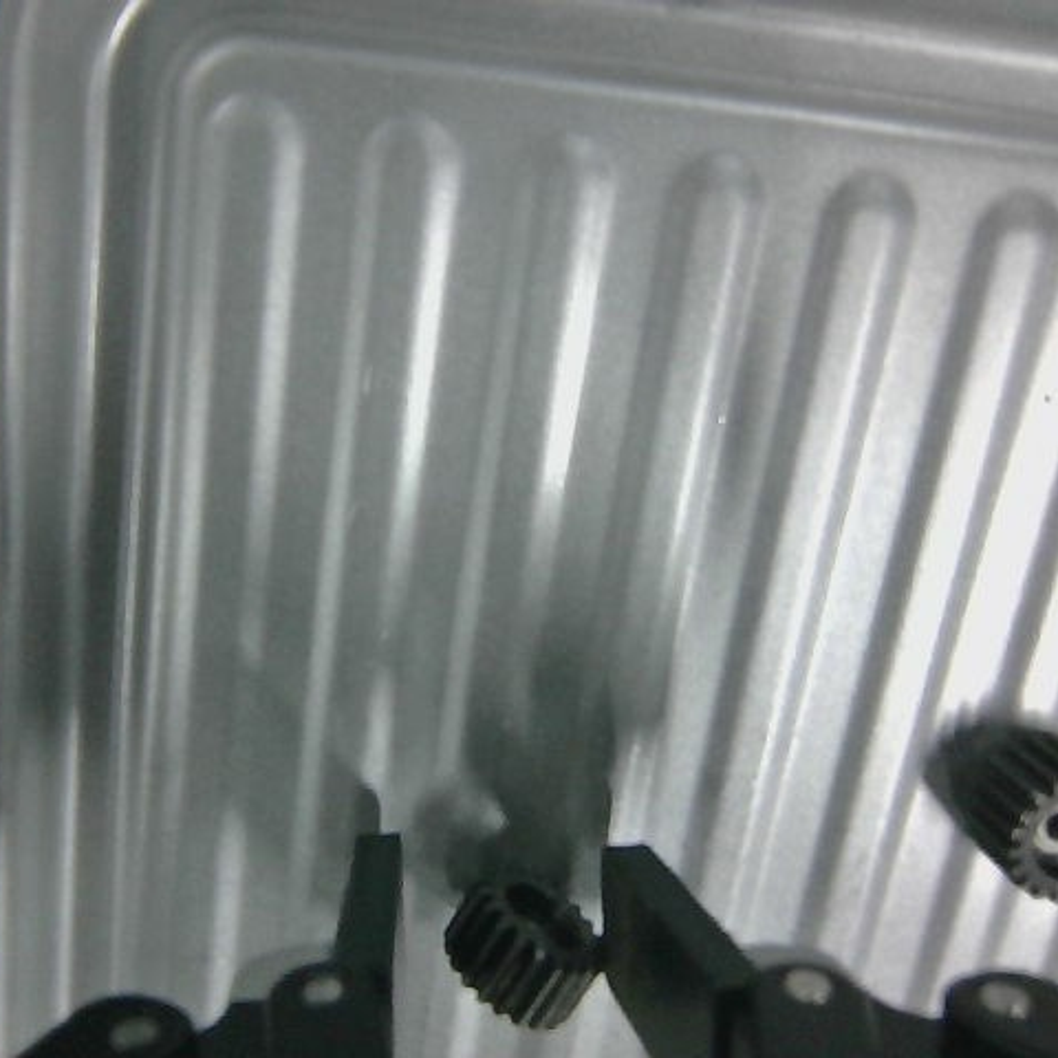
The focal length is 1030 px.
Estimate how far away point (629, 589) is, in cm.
14.7
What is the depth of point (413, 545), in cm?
14.5
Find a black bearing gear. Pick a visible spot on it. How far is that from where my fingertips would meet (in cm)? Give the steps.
Where the fingertips would meet: at (505, 898), depth ~ 16.0 cm
Black bearing gear: at (519, 948), depth ~ 14.2 cm
Forward = object depth - fingertip depth = 14.2 - 16.0 = -1.8 cm
Right of the fingertips ~ 0.1 cm
Down from the fingertips ~ 0.0 cm
Distance = sqrt(forward**2 + right**2 + down**2) = sqrt((-1.8)**2 + 0.1**2 + 0.0**2) = 1.8 cm
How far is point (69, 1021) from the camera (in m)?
0.11
